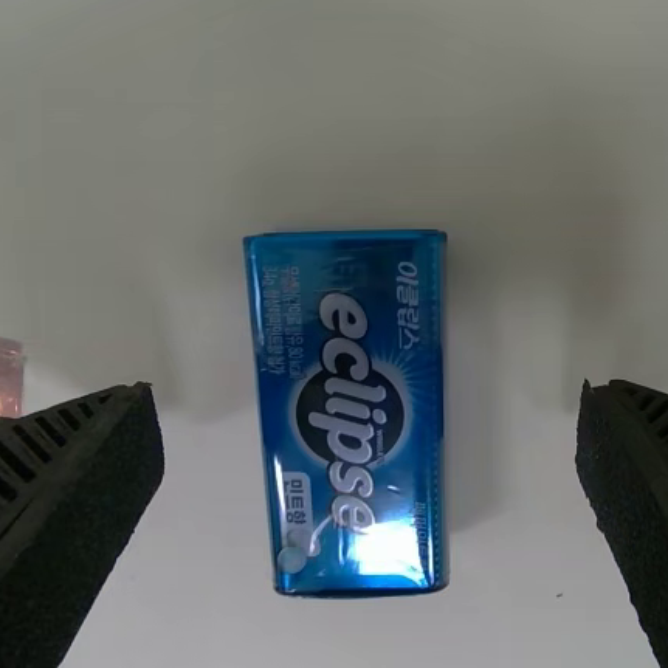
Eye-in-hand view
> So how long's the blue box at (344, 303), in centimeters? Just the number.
7.5
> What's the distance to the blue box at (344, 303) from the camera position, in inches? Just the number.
4.5
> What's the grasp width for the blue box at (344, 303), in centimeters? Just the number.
3.6
